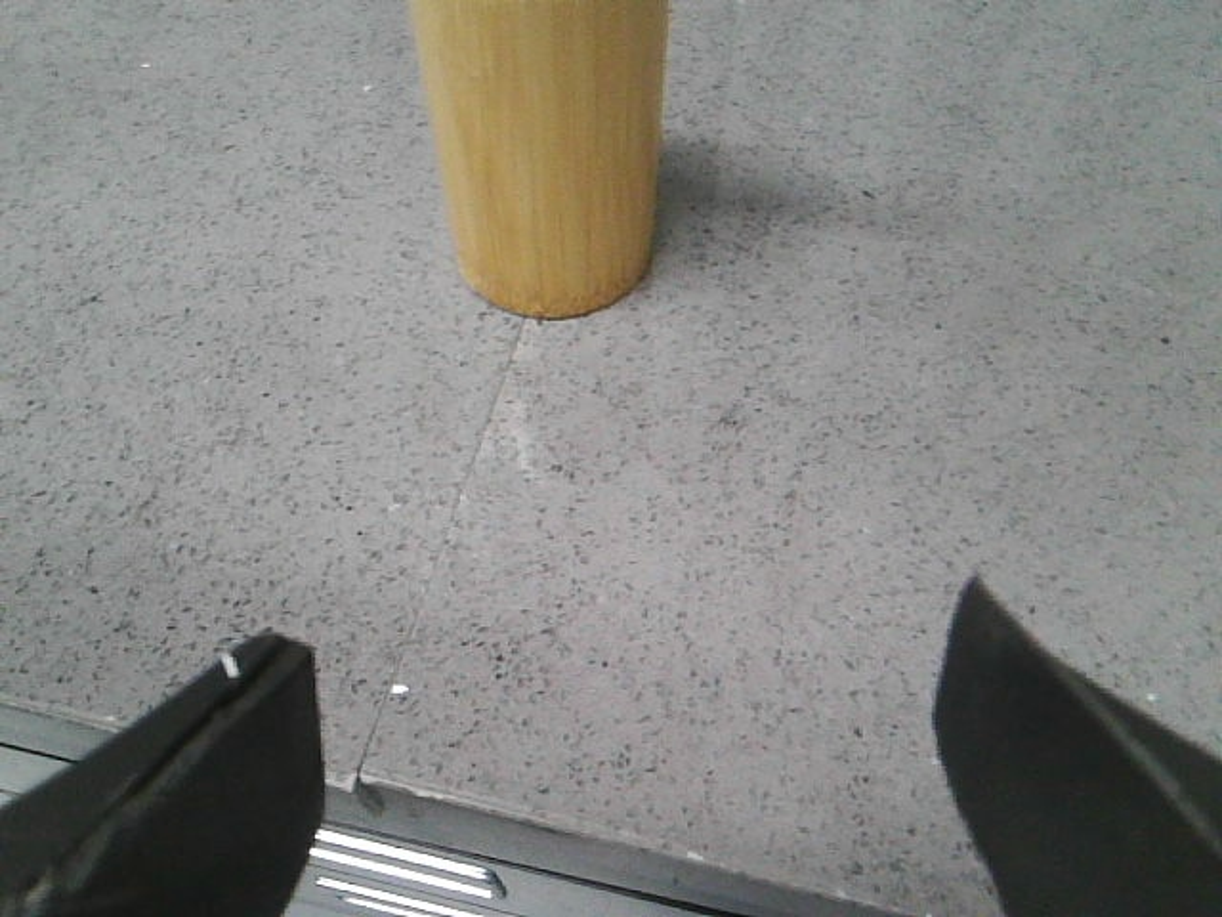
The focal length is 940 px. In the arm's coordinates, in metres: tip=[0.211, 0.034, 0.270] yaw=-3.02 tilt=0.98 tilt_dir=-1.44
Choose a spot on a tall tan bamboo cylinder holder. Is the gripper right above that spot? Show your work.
Tall tan bamboo cylinder holder: pixel (541, 86)
Spot straight below the gripper: below the image
Offset right in the image ≈ -0.023 m
Offset up in the image ≈ 0.202 m
Image right, in the arm's axes = (cos(yaw), sin(yaw)) = (cos(-3.02), sin(-3.02)) = (-0.993, -0.121)
Image up, in the arm's axes = (-sin(yaw), cos(yaw)) = (0.121, -0.993)
Move = offset right · image right + offset up · image up = -0.023 · (-0.993, -0.121) + 0.202 · (0.121, -0.993) = (0.047, -0.198) m
New position = tip + move = (0.211, 0.034) + (0.047, -0.198) = (0.258, -0.164) m
Length of the move = √(0.047² + (-0.198)²) = 0.204 m
Lined up (within 0.02 m)? 0.204 ≥ 0.02, so no
